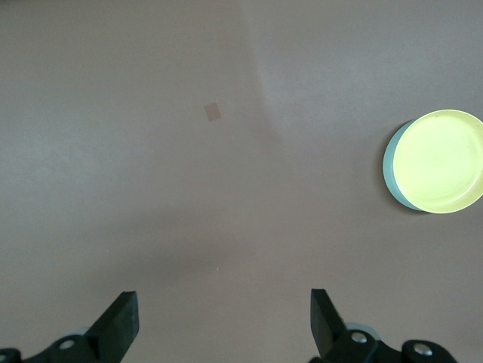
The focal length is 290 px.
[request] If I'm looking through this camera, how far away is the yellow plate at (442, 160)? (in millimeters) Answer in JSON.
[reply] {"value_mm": 541}
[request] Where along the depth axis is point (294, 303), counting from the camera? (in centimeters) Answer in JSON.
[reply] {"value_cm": 58.8}
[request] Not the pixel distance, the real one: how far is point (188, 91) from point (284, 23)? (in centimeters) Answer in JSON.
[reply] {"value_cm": 21.3}
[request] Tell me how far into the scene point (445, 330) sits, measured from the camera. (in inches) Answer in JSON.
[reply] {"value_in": 23.3}
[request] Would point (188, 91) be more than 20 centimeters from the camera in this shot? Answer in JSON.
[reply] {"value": true}
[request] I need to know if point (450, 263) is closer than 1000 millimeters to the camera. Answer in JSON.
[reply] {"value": true}
